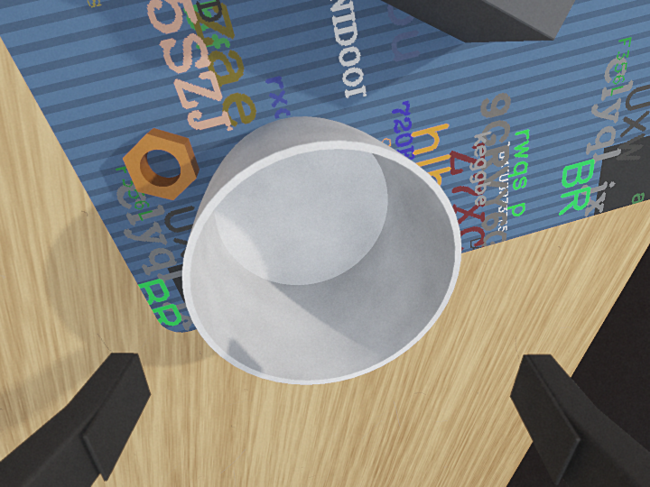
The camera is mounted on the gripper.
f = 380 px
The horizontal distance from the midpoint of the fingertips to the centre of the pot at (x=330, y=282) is 1.3 cm.
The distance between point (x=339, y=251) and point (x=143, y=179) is 12.6 cm.
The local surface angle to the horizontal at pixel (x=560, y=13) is 0 degrees.
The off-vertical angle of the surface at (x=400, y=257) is 3 degrees.
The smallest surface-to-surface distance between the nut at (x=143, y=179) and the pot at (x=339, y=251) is 0.8 cm.
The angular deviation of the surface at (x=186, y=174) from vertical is 90 degrees.
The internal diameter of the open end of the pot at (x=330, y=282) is 11.8 cm.
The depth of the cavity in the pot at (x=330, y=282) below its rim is 8.3 cm.
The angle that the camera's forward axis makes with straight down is 29 degrees.
